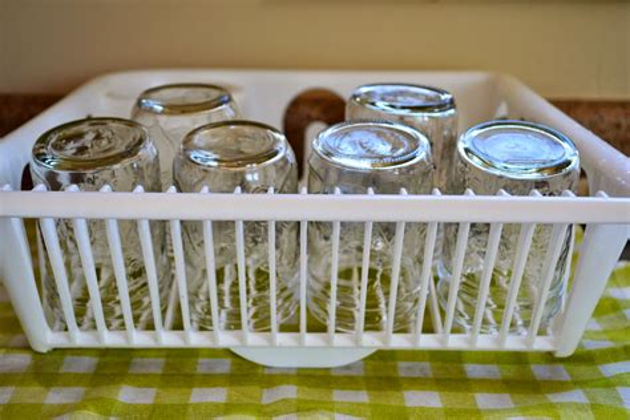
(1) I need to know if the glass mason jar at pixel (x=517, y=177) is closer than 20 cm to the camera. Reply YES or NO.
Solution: NO
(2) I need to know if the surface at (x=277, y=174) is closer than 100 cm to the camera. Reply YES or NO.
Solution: YES
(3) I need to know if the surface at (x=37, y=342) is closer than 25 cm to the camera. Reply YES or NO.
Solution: NO
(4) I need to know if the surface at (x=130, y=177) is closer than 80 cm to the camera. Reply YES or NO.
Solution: YES
